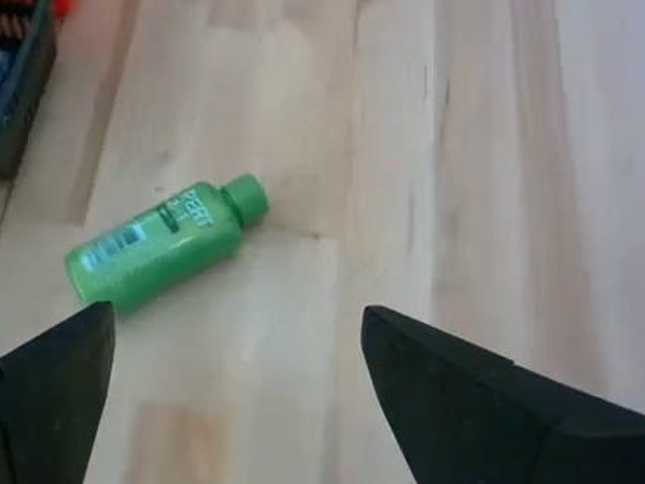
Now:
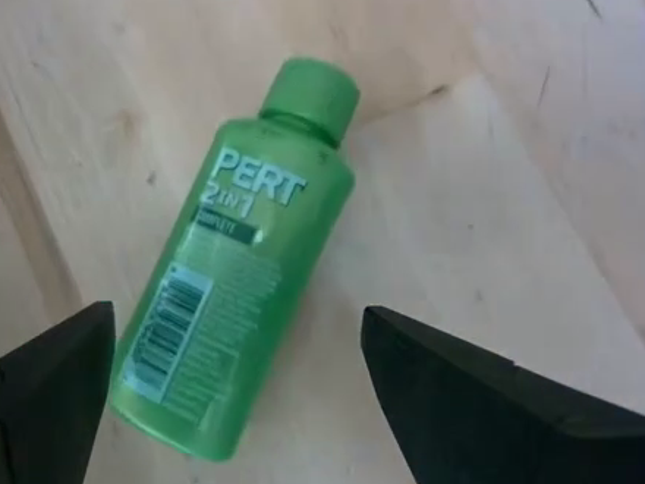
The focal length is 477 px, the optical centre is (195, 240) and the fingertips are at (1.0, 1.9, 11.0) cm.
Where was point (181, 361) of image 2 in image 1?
[109, 261]
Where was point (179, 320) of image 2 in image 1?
[120, 243]
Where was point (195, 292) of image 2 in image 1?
[136, 237]
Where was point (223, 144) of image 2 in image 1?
[193, 188]
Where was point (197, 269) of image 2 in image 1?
[144, 229]
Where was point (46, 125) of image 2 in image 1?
[128, 134]
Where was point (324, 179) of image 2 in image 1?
[223, 228]
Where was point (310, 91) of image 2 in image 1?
[245, 192]
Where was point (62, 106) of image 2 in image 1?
[141, 131]
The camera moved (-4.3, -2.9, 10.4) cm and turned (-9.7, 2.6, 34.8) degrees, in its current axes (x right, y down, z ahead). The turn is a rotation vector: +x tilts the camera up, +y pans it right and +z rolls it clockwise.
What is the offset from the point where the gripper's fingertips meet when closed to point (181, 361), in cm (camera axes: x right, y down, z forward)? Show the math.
Same point in image 1: (109, 261)
Lens distortion: small
Without the rotation = (109, 261) rotated by (9.7, -2.6, -34.8) degrees = (92, 237)
Disparity in y = 237 − 361 = -124 px
Pixels from centre = 237 − 240 = -3 px
Depth = (focal length × move down − pixels from centre × move ahead) ÷ disparity = (477 × (-2.9) − (-3) × 10.4) ÷ (-124) = (-1383.3 − (-31.2)) ÷ (-124) = -1352.1 ÷ (-124) = 10.9 cm
Right of the camera = (x − centre x) × depth ÷ focal length = (181 − 195) × 10.9 ÷ 477 = -0.3 cm
Down from the camera = (y − centre y) × depth ÷ focal length = (361 − 240) × 10.9 ÷ 477 = 2.8 cm
Offset = (right, down, depth) − fingertips = (-0.3, 2.8, 10.9) − (1.0, 1.9, 11.0) = (-1.3, 0.9, -0.1) cm
Would the fingertips close on that exact spot? yes
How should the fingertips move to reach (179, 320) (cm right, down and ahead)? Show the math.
Same point in image 1: (120, 243)
Lens distortion: small
Without the rotation = (120, 243) rotated by (9.7, -2.6, -34.8) degrees = (90, 216)
Disparity in y = 216 − 320 = -104 px
Pixels from centre = 216 − 240 = -24 px
Depth = (focal length × move down − pixels from centre × move ahead) ÷ disparity = (477 × (-2.9) − (-24) × 10.4) ÷ (-104) = (-1383.3 − (-249.6)) ÷ (-104) = -1133.7 ÷ (-104) = 10.9 cm
Right of the camera = (x − centre x) × depth ÷ focal length = (179 − 195) × 10.9 ÷ 477 = -0.4 cm
Down from the camera = (y − centre y) × depth ÷ focal length = (320 − 240) × 10.9 ÷ 477 = 1.8 cm
Offset = (right, down, depth) − fingertips = (-0.4, 1.8, 10.9) − (1.0, 1.9, 11.0) = (-1.4, -0.1, -0.1) cm
Would the fingertips close on that exact spot? yes
